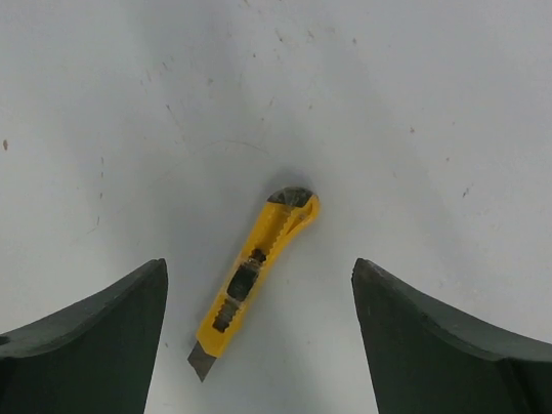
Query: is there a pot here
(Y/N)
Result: N
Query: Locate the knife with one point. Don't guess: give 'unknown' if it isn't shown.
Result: column 255, row 275
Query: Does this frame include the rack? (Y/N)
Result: N
